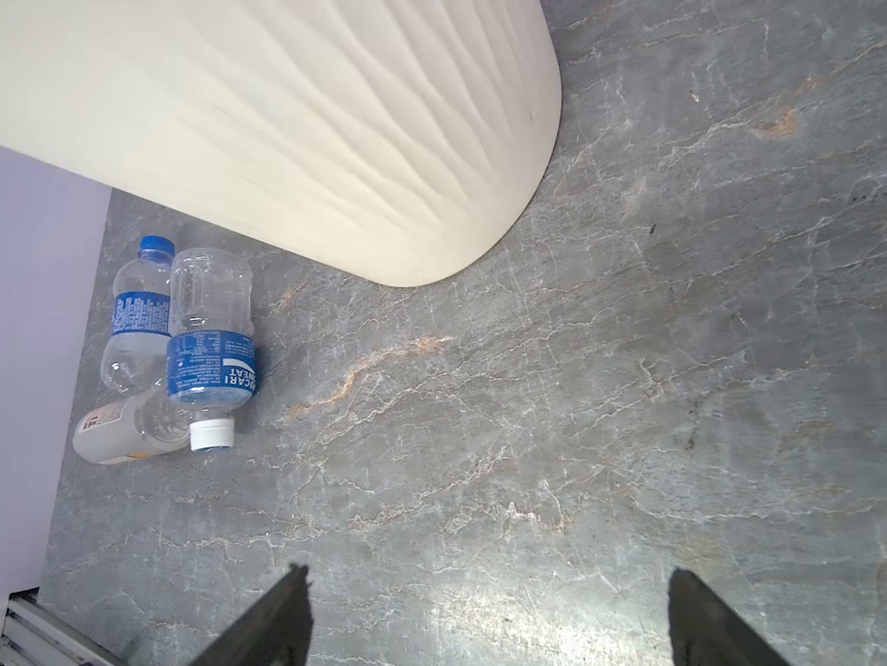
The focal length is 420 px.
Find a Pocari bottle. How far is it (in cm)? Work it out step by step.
Location: (212, 348)
Endpoints: (211, 248), (211, 448)
Size in pixels = 448 - 248 = 200 px
Real size ≈ 16.2 cm
Distance from the camera = focal length · real size / size in pixels = 420 · 16.2 / 200 = 34.0 cm
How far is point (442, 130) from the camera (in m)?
0.191
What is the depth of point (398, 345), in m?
0.314
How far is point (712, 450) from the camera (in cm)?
21.2
